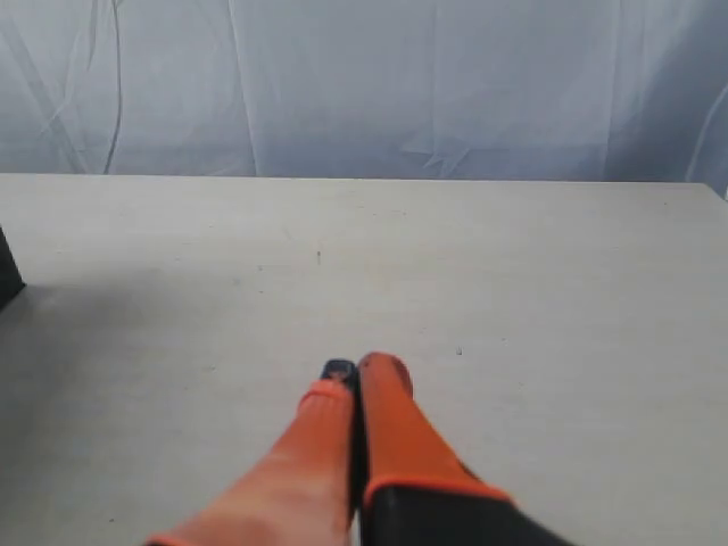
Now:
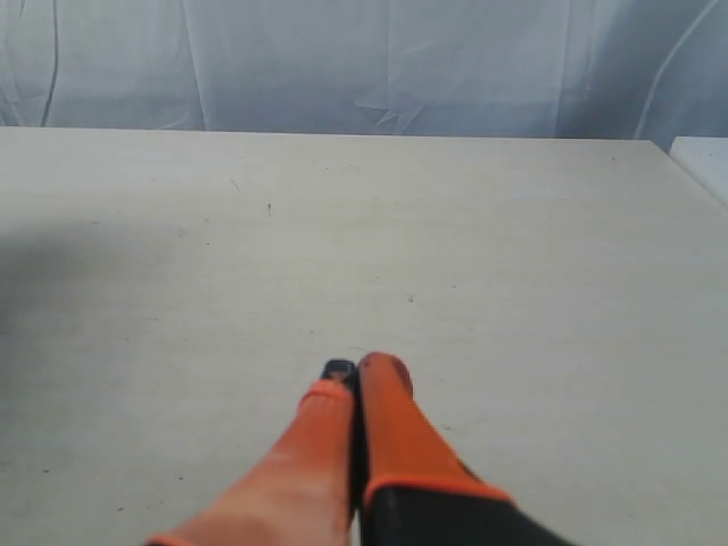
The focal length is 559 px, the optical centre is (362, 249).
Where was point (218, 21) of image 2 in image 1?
[271, 73]
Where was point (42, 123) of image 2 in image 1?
[105, 171]
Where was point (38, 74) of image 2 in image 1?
[102, 124]
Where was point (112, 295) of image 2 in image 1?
[170, 343]
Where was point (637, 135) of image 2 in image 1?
[688, 178]
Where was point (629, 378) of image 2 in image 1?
[688, 441]
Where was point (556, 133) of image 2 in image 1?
[605, 176]
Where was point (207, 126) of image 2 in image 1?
[258, 172]
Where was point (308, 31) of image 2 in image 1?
[356, 80]
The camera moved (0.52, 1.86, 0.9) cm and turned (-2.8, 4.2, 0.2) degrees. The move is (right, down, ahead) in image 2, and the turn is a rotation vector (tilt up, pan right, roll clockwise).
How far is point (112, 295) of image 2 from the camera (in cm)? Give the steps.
Same point in image 1: (170, 343)
Lens distortion: small
Without the rotation = (170, 343) rotated by (2.8, -4.2, -0.2) degrees = (125, 318)
Disparity in y = 318 − 295 = 23 px
Pixels from centre = 318 − 249 = 69 px
Depth = (focal length × move down − pixels from centre × move ahead) / disparity = (559 × 1.86 − 69 × 0.9) / 23 = (1039.74 − 62.1) / 23 = 977.64 / 23 = 42.5 cm
